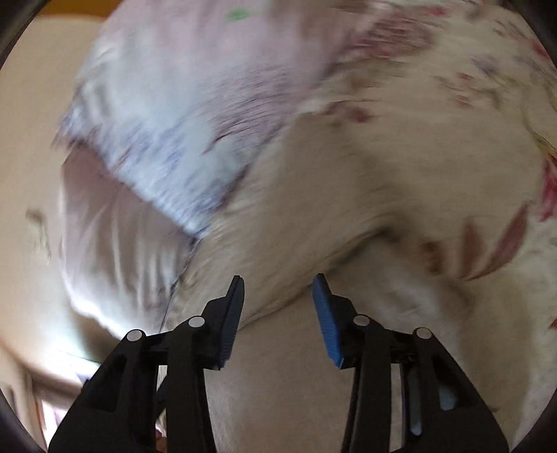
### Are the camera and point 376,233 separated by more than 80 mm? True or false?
True.

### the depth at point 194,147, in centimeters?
23.8 cm or so.

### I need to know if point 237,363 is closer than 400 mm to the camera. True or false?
True.

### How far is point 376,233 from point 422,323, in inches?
Estimated: 2.5 in.

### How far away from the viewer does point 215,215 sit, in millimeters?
Point 215,215 sits about 305 mm away.

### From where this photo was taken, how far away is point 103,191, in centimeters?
Approximately 28.7 cm.

